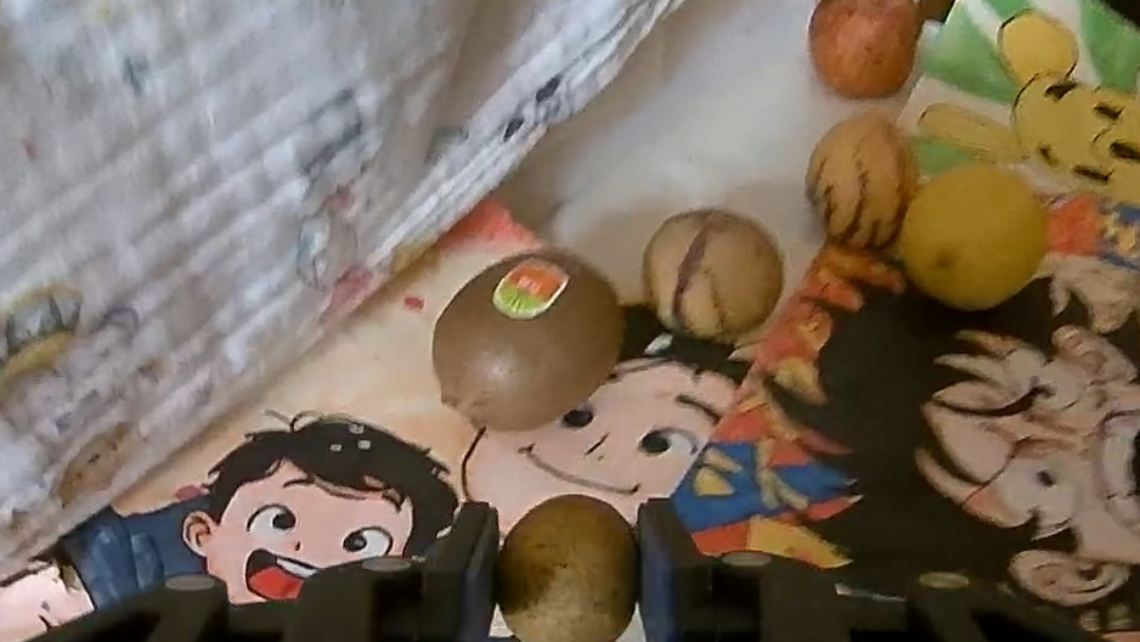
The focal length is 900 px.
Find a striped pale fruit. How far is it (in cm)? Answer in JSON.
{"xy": [709, 270], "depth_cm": 30.3}
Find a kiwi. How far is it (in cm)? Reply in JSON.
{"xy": [526, 336], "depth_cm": 26.5}
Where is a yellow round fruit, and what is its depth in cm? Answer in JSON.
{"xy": [975, 236], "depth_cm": 30.5}
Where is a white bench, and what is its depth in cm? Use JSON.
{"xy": [678, 167], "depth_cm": 42.6}
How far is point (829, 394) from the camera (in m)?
0.295
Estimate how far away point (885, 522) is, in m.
0.247
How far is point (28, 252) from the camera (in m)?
0.176
